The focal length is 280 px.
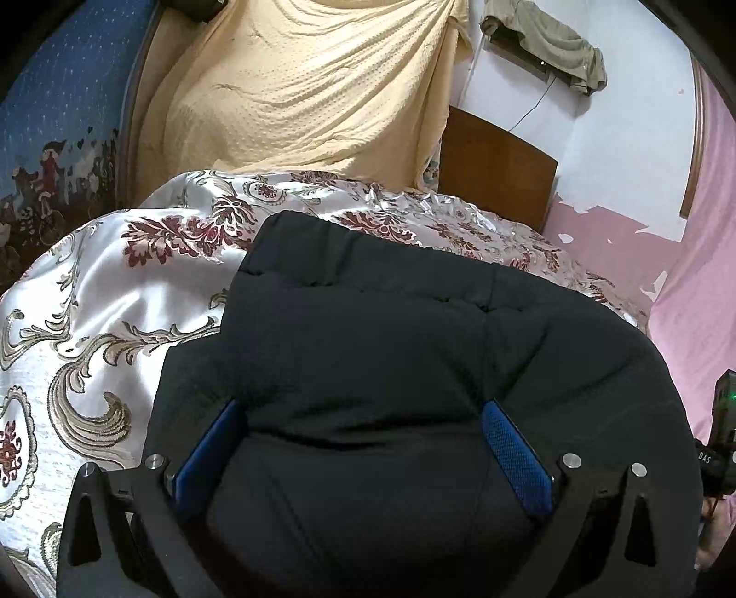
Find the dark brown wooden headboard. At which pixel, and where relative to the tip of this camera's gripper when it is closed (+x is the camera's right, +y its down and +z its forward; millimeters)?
(497, 170), offset (683, -798, 1060)

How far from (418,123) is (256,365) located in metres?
1.326

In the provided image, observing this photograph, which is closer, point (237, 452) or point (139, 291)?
point (237, 452)

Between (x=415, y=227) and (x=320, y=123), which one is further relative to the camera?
(x=320, y=123)

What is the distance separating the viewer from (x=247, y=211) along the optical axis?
28.5cm

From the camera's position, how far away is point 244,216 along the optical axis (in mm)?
275

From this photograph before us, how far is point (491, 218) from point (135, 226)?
123.8cm

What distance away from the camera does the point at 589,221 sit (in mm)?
1008

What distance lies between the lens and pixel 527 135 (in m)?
1.109

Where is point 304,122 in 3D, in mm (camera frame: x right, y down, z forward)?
(-187, -626, 727)

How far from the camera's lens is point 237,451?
91 millimetres

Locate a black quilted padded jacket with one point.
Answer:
(391, 331)

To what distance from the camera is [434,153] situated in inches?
44.48

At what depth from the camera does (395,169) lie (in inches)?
41.70

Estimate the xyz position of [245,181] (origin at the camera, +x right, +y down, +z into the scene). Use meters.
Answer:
(-0.171, -0.201, 0.350)

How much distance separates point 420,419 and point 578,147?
1.811 m

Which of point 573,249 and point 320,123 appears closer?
point 320,123

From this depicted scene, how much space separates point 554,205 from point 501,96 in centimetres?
69.8

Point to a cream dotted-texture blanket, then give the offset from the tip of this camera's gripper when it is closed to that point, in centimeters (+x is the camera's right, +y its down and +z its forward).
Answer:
(299, 91), offset (-21.4, -79.2, 56.6)

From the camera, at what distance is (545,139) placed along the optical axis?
1.107m
